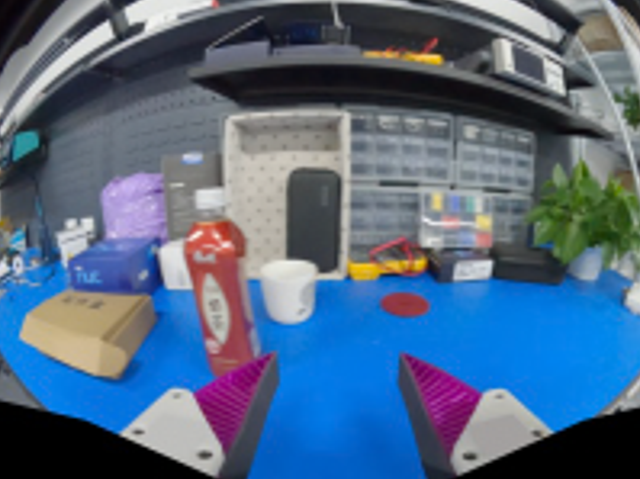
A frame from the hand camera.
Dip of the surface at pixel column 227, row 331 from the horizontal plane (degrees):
89 degrees
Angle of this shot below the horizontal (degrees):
15 degrees
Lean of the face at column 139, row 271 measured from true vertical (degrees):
0 degrees
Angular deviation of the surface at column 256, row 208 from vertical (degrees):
1 degree
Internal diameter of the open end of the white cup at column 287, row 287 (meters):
0.078 m
